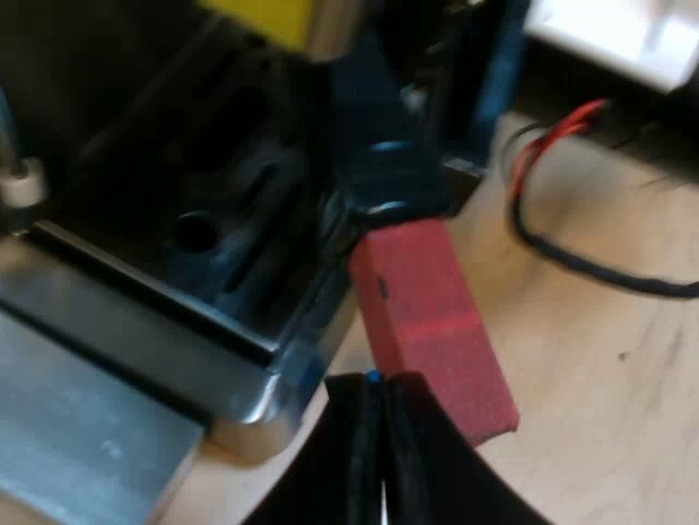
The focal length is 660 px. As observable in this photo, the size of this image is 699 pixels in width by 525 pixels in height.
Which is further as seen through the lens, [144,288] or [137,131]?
[137,131]

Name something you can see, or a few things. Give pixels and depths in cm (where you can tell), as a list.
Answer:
- wooden tabletop [612,372]: 36.9 cm
- red wire [546,142]
- dark slotted drip tray [208,235]: 27.9 cm
- black cable [590,268]

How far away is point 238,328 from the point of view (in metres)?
0.26

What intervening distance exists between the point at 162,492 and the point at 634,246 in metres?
0.32

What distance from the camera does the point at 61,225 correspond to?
0.26 m

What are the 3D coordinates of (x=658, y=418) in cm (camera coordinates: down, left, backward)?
(7.5, -16.3, -36.3)

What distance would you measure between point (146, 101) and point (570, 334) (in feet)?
0.83

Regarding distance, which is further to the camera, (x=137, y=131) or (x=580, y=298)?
(x=580, y=298)

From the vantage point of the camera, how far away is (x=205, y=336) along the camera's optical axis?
262 millimetres

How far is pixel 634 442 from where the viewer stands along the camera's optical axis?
352 mm

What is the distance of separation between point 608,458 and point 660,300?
0.365 feet

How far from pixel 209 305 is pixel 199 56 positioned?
0.432 feet

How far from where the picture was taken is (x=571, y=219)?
0.41 meters

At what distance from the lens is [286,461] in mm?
302

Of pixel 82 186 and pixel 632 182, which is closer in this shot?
pixel 82 186

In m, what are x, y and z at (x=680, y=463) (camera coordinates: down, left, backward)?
(0.097, -0.171, -0.354)

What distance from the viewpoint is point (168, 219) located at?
0.908ft

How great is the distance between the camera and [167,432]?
24.5 centimetres
